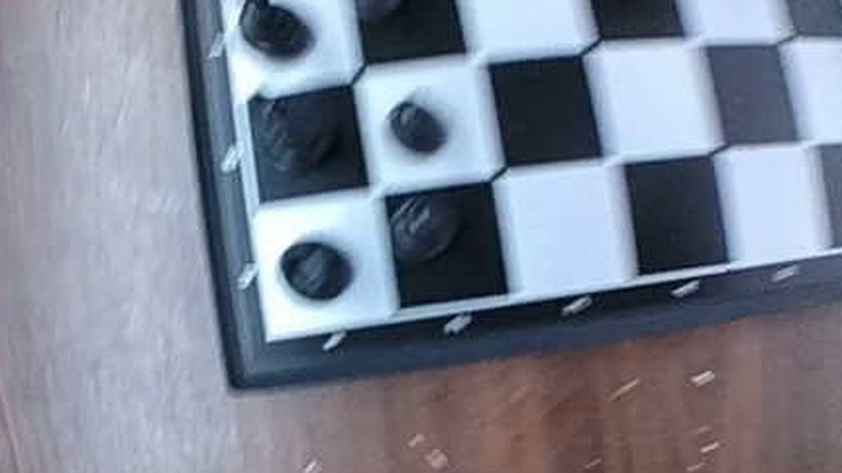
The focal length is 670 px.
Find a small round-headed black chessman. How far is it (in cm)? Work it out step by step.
Position in the image: (316, 269)
Opposite edges: (291, 245), (340, 294)
Size in the image = sqrt((340 - 291)^2 + (294 - 245)^2) = 69 px
Real size: about 1.7 cm
Depth = focal length * real size / size in the image = 670 * 1.7 / 69 = 16.5 cm
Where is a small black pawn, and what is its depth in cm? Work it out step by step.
Position in the image: (417, 128)
Opposite edges: (395, 106), (437, 148)
Size in the image = sqrt((437 - 395)^2 + (148 - 106)^2) = 59 px
Real size: about 1.5 cm
Depth = focal length * real size / size in the image = 670 * 1.5 / 59 = 17.0 cm
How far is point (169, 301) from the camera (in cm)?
18.9
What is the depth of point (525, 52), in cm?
16.3
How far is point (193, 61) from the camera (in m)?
0.170
